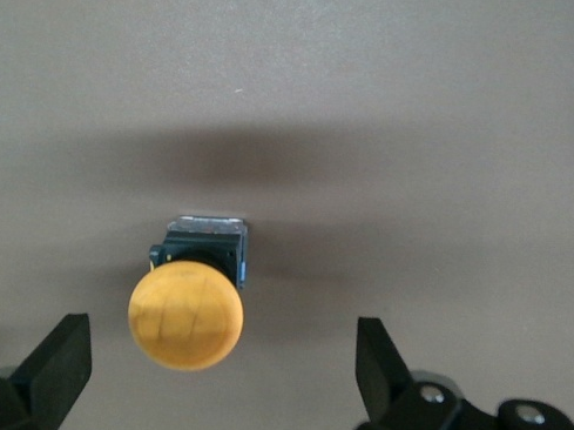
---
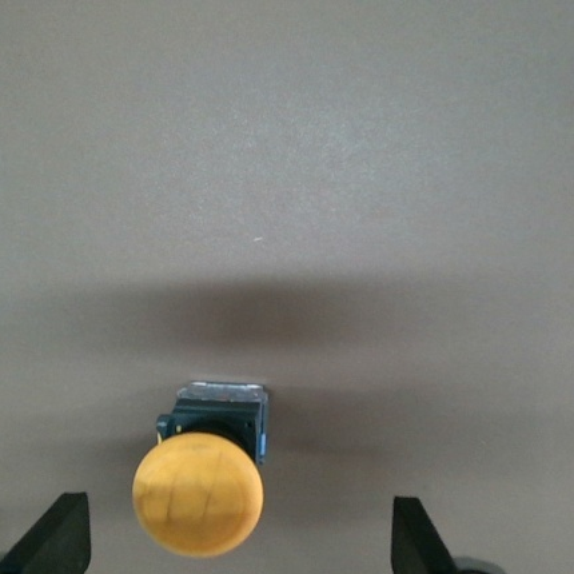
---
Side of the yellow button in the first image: left.
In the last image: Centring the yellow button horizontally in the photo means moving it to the right.
